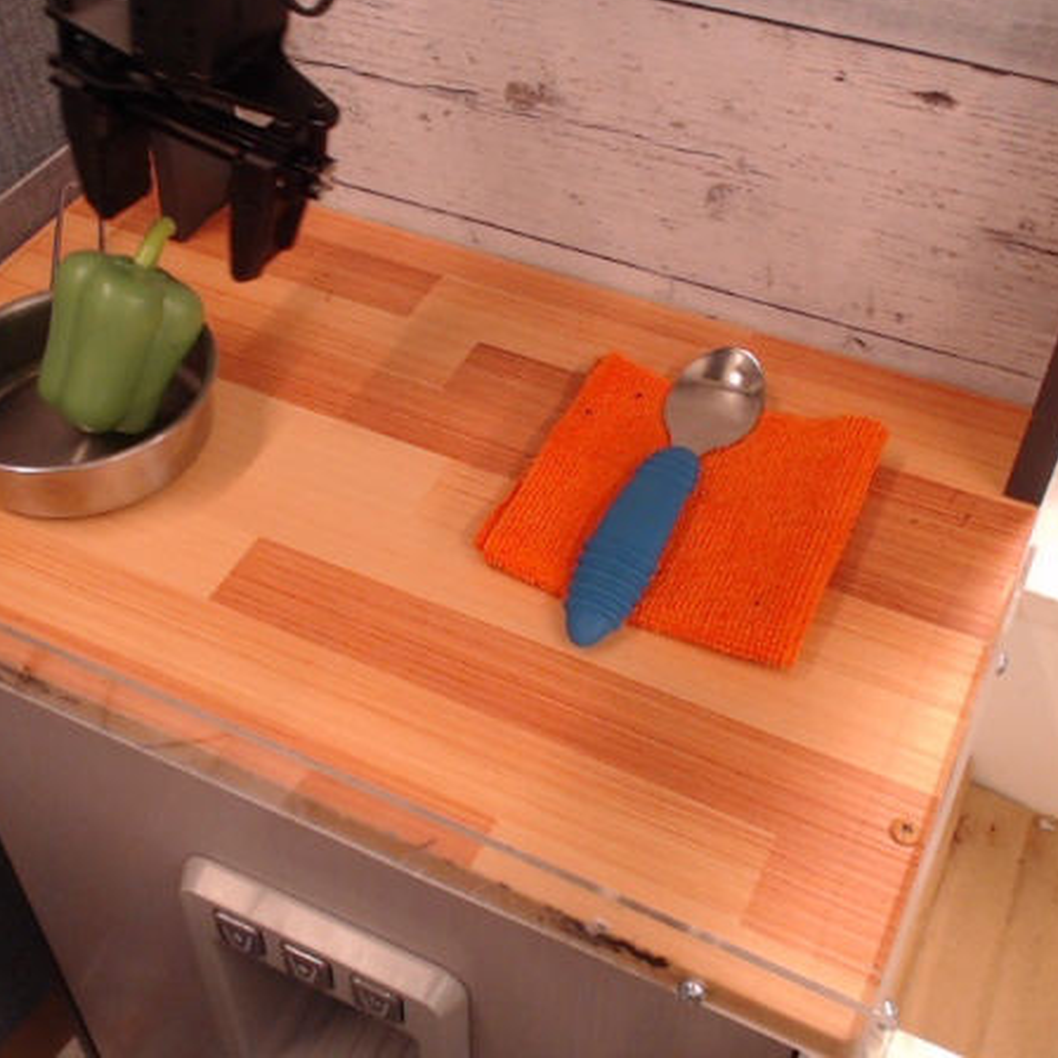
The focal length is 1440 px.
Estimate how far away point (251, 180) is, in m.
0.430
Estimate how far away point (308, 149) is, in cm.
42.7
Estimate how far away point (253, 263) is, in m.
0.454
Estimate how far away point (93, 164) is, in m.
0.461
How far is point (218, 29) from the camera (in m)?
0.413
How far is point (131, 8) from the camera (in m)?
0.414
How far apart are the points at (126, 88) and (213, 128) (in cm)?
3.3
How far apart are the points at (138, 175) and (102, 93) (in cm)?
4.2
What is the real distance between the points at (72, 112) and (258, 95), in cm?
6.8
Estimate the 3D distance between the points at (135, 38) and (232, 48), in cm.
2.8
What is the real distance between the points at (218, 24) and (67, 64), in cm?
6.2
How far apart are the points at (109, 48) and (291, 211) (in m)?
0.074
